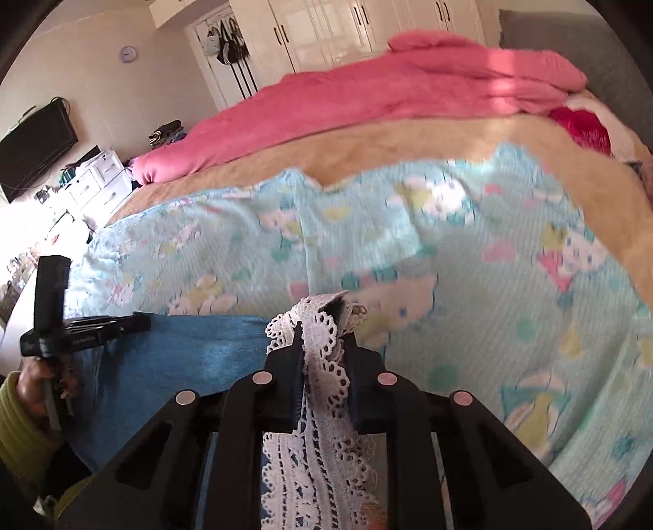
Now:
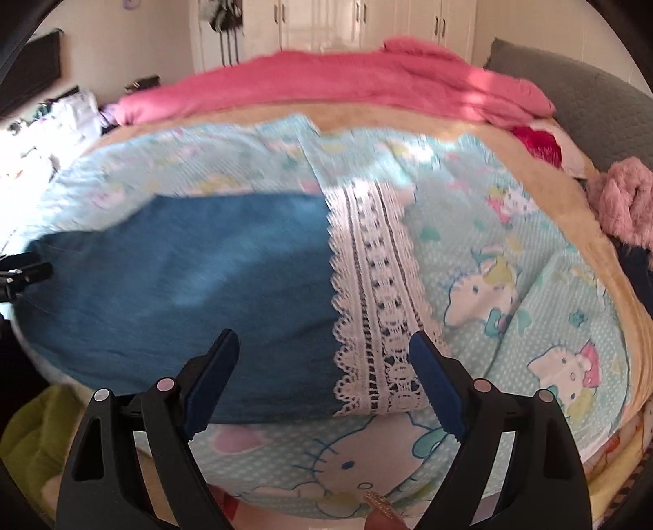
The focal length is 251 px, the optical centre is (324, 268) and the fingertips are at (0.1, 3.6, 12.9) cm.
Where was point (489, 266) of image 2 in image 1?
[521, 417]
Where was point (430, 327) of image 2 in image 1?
out of view
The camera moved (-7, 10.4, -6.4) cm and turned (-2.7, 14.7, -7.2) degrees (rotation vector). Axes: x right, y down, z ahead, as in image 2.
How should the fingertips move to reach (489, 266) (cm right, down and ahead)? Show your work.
In image 1: (521, 417)
Lens distortion: too large to triangulate
Depth ≈ 19.7 cm
Right of the camera ≈ 15.4 cm
Down from the camera ≈ -0.1 cm
Offset = (right, down, depth) − fingertips = (15.4, -0.1, 19.7) − (0.1, 3.6, 12.9) = (15.3, -3.7, 6.8) cm
If I closed now, would that point be between the fingertips? no
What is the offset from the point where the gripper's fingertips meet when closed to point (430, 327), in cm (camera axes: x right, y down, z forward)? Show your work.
In image 1: out of view, so can't triangulate
Depth ≈ 13.9 cm
Right of the camera ≈ 6.4 cm
Down from the camera ≈ 3.6 cm
Offset = (right, down, depth) − fingertips = (6.4, 3.6, 13.9) − (0.1, 3.6, 12.9) = (6.3, 0.0, 1.0) cm
If I closed now, would that point be between the fingertips? no
